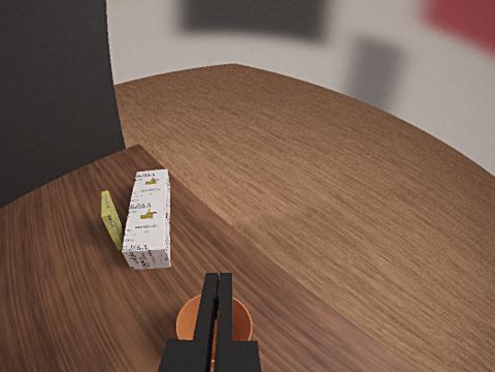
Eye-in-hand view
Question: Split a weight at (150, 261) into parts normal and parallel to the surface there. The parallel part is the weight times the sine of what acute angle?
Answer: 90 deg

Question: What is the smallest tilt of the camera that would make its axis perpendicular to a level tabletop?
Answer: 51 deg

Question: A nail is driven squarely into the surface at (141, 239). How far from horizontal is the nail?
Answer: 90 deg

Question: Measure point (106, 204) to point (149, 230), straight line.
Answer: 7.7 centimetres

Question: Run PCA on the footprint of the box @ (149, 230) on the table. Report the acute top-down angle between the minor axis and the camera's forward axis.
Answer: 76 deg

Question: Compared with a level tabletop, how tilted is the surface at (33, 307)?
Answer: 0 deg

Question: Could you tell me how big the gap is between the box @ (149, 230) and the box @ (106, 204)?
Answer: 1.6 centimetres

